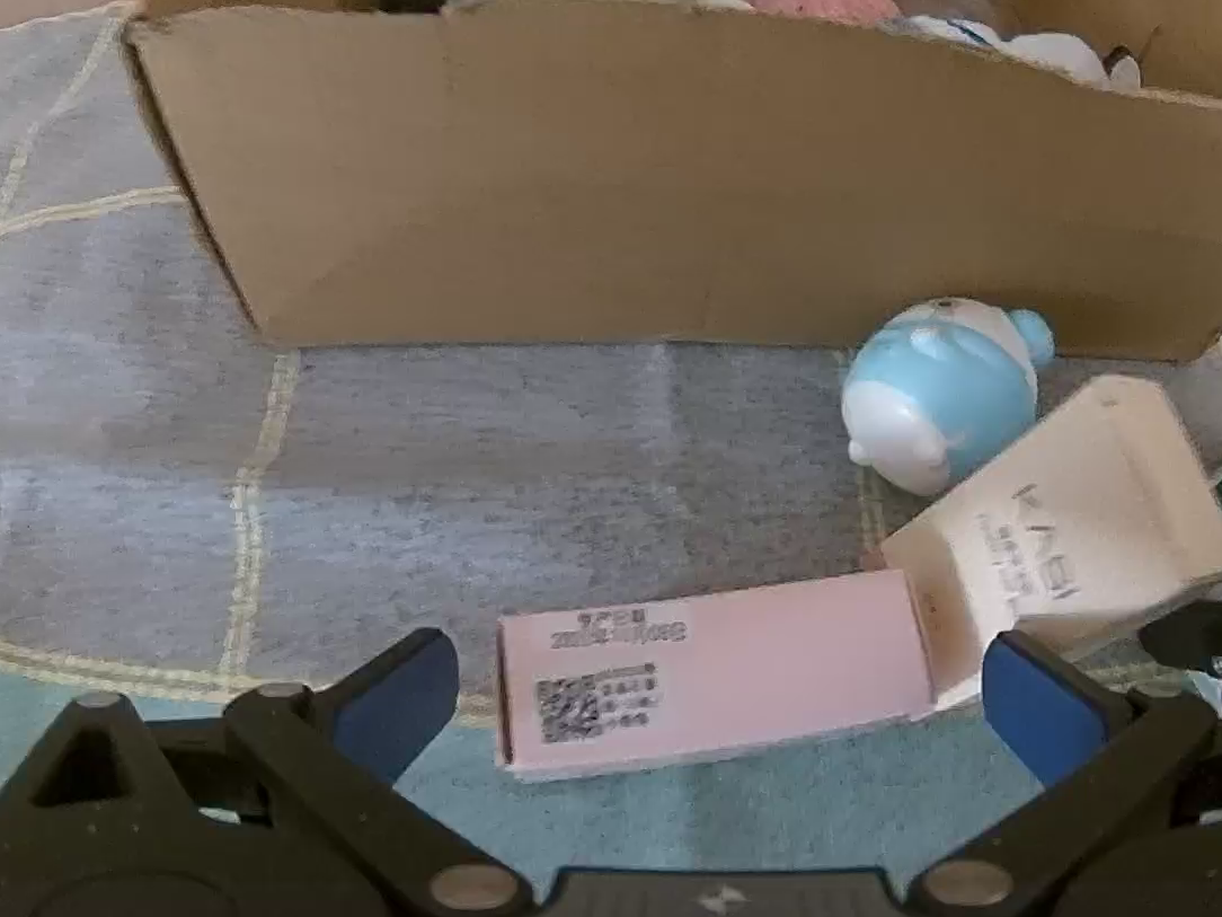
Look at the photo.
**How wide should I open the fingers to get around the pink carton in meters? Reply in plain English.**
Looks like 0.028 m.

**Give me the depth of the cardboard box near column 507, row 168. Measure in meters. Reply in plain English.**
I'd say 0.150 m.

